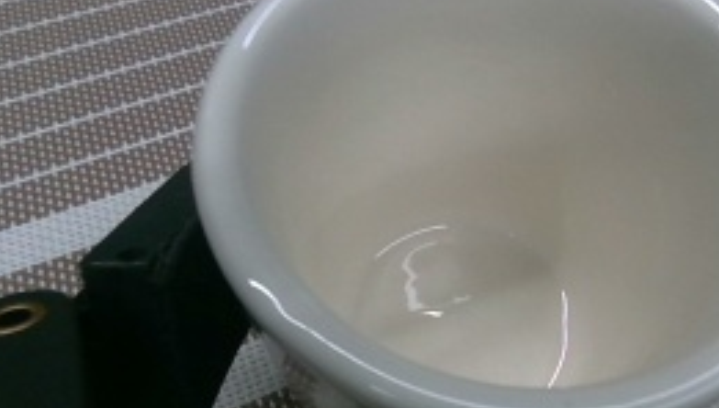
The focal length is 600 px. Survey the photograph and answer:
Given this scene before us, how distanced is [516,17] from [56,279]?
0.107m

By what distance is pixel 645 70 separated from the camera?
78 mm

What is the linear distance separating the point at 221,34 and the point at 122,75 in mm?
28

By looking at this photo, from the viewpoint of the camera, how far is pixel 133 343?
76 mm

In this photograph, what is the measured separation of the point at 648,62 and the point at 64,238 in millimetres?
122

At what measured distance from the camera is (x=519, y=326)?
106 millimetres

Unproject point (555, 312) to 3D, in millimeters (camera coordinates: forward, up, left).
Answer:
(107, -20, -36)

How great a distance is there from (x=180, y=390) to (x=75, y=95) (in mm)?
108

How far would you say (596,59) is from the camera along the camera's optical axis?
82mm

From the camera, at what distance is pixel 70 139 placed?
15.2cm

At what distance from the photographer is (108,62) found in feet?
0.542

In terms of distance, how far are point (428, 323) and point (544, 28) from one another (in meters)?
0.054

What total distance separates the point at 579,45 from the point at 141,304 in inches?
2.63

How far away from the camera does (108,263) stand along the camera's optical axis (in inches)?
2.85

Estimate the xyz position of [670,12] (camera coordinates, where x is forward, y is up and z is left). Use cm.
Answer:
(7.7, 2.6, -4.3)

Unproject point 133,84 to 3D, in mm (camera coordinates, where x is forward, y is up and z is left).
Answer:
(161, 31, 57)

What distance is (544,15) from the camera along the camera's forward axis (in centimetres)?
8.7

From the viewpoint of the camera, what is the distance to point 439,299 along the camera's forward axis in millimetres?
110
